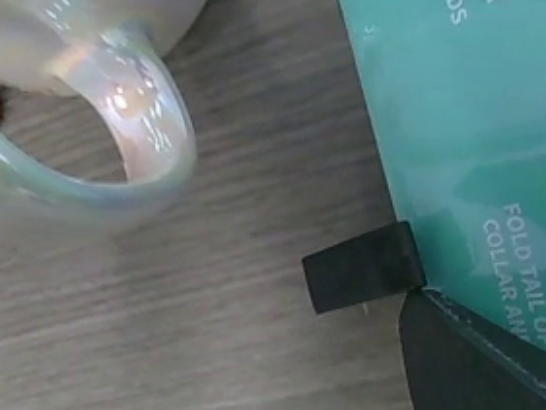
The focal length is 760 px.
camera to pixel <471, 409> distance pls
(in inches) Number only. 4.6
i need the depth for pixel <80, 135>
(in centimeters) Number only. 20.9
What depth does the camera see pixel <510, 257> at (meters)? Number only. 0.141
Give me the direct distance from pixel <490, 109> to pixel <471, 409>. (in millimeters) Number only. 54
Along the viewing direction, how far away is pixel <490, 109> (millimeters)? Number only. 141
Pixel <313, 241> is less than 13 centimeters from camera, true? no
